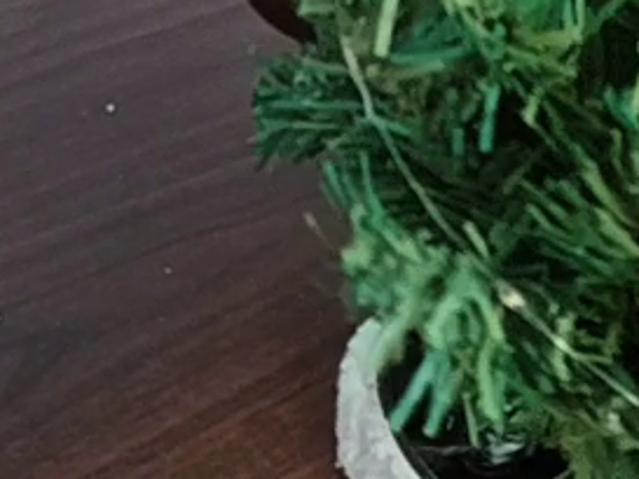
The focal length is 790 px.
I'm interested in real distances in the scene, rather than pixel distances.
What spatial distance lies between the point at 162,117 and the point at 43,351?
0.133 m

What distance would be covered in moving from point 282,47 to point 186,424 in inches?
8.49

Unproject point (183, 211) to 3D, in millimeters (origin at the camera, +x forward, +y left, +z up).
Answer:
(339, 59, 12)

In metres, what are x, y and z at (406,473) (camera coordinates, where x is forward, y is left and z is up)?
(0.237, -0.028, -0.072)

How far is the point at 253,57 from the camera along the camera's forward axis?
1.327 ft

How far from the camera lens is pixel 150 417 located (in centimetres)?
28.3

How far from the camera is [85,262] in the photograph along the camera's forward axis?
12.41 inches

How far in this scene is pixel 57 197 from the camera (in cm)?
33.1

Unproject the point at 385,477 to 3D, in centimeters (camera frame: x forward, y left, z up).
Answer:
(25.2, -2.2, -7.9)

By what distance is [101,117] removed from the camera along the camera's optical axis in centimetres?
36.1

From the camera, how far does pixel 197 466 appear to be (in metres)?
0.276

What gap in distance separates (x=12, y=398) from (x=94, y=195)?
0.100 meters

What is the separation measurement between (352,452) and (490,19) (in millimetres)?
190

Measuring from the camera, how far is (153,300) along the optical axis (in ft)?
1.021

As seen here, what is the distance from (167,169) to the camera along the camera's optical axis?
351mm

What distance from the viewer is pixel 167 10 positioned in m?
0.415

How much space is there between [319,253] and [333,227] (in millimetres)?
16
